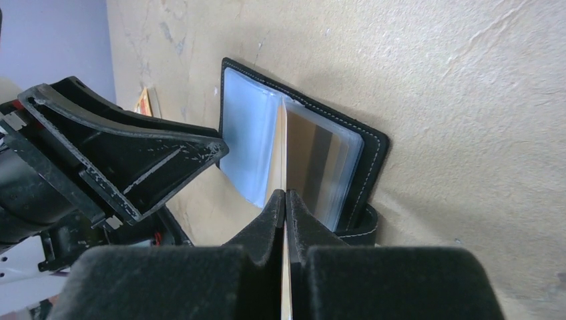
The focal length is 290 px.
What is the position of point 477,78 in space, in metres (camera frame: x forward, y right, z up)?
(0.111, 0.073, 0.034)

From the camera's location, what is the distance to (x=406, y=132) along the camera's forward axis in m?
0.137

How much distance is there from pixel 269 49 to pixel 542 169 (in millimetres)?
163

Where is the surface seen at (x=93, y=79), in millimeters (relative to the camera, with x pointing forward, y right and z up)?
(579, -394, 172)

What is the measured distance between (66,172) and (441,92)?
21.0cm

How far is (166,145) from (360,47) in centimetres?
14.0

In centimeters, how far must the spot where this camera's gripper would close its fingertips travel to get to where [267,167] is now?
5.9

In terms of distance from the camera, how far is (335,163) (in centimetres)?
16.0

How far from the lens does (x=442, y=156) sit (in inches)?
4.96

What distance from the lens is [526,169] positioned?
10.5 cm

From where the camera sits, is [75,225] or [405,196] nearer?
[405,196]

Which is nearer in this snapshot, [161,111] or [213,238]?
[213,238]

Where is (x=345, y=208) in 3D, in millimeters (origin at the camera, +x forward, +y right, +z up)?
(159, 31, -24)

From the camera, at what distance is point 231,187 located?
0.914 ft

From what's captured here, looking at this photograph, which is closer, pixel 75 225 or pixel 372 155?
pixel 372 155

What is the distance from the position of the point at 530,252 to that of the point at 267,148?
5.86 inches

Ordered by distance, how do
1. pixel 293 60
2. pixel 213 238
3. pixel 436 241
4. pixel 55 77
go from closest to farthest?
pixel 436 241 → pixel 293 60 → pixel 213 238 → pixel 55 77

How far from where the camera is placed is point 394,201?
149 millimetres

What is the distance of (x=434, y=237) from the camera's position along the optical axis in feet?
0.445

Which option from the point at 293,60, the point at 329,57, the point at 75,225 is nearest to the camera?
the point at 329,57

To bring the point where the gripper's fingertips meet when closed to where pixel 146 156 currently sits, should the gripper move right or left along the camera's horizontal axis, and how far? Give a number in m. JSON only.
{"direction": "left", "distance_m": 0.095}

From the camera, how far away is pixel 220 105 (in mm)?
264

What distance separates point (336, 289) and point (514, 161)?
0.110 metres

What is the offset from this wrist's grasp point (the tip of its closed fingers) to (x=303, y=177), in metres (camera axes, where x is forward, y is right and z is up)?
(0.029, 0.011, 0.008)

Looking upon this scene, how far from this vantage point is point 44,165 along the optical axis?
0.549 ft

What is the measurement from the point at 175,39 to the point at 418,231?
302mm

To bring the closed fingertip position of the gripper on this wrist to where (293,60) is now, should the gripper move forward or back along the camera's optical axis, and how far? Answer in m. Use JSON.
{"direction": "forward", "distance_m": 0.034}
